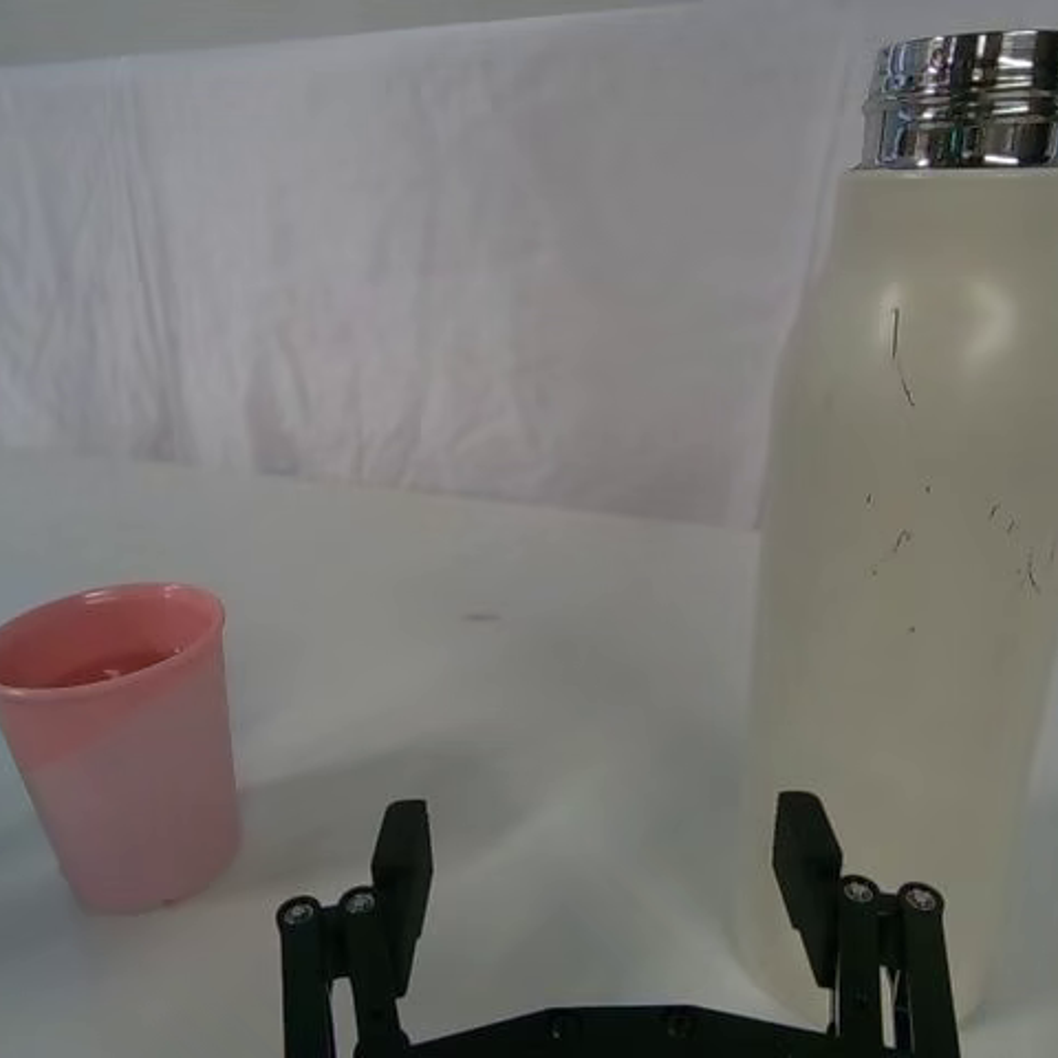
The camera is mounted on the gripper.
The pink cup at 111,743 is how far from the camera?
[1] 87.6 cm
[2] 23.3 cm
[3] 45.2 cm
2
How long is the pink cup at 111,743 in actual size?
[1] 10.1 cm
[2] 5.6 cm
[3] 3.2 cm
1
